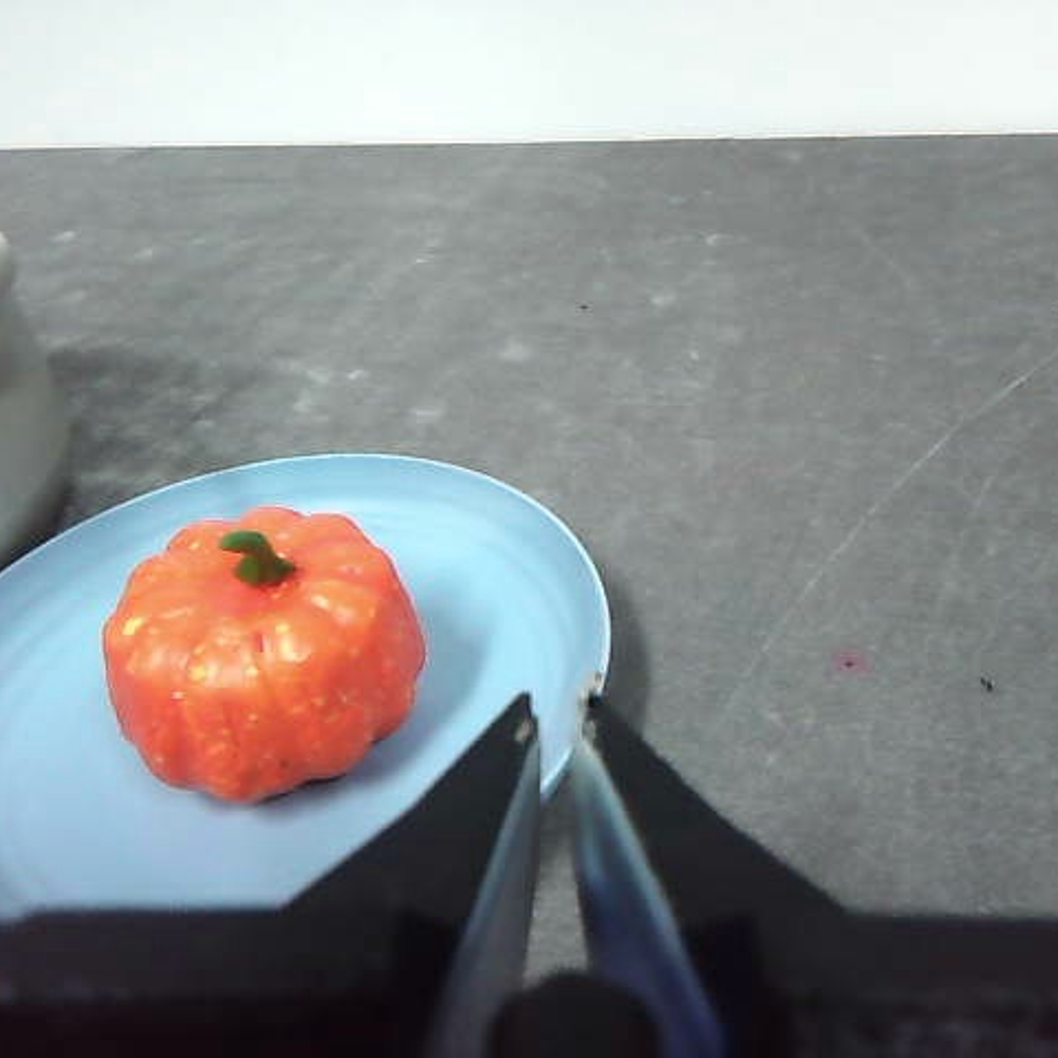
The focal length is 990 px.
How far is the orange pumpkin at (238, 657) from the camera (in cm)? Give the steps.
True size: about 7.6 cm
Edge pixels: (110, 698), (411, 604)
Size in pixels = sqrt((411 - 110)^2 + (698 - 604)^2) = 315 px
Distance from the camera = focal length * true size / size in pixels = 990 * 7.6 / 315 = 23.9 cm
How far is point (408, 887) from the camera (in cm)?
8.1
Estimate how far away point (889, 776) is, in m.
0.26
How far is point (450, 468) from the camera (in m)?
0.34
